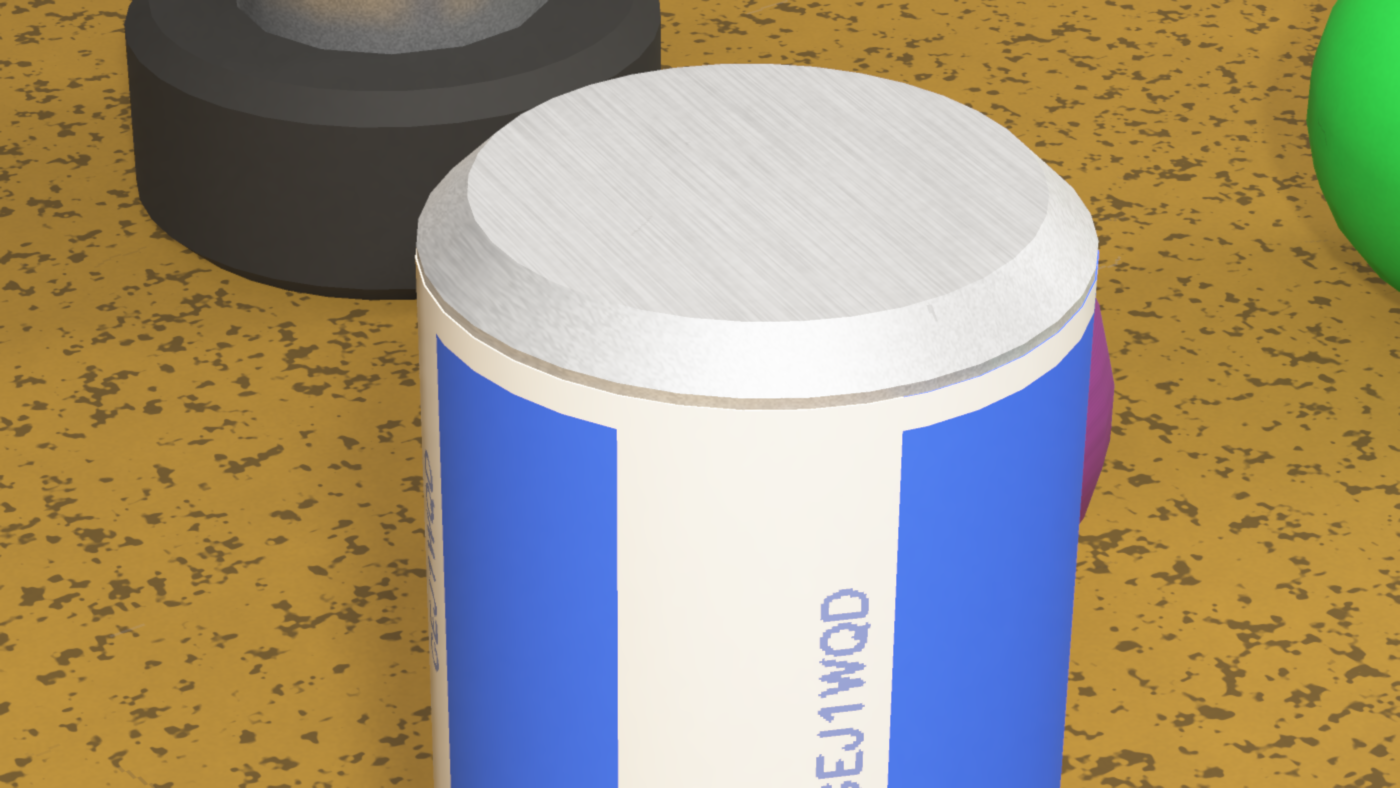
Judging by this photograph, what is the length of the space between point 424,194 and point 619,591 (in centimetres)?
27.1

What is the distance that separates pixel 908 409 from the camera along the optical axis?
0.841ft

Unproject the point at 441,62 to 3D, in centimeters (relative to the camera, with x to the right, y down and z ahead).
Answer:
(-3.9, -5.0, 53.3)

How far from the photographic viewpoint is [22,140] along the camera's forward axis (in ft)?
1.932

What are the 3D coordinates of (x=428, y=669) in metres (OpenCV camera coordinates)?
(-0.035, 0.035, 0.454)

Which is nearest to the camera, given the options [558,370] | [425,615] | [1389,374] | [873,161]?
[558,370]

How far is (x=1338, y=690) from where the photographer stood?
1.482ft

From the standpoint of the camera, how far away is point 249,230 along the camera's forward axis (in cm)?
53.6

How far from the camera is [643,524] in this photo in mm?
260

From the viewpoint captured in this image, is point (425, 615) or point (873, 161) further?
point (425, 615)

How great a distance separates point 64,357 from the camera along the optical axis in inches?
20.66

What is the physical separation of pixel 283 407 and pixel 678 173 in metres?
0.244

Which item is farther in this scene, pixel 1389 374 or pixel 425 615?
pixel 1389 374

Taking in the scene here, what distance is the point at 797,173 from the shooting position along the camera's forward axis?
27.6cm

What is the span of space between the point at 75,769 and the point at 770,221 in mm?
194

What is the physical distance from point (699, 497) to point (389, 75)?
28.0 cm

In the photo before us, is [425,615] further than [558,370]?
Yes

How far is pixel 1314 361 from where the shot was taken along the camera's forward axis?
1.729ft

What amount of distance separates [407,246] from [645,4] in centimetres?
5.8

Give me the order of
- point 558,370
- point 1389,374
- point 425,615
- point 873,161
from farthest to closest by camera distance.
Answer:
point 1389,374, point 425,615, point 873,161, point 558,370

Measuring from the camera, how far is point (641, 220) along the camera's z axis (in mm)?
269

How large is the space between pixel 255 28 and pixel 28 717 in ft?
0.457

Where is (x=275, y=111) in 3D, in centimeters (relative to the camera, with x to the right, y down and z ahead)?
(-6.3, -4.2, 52.5)
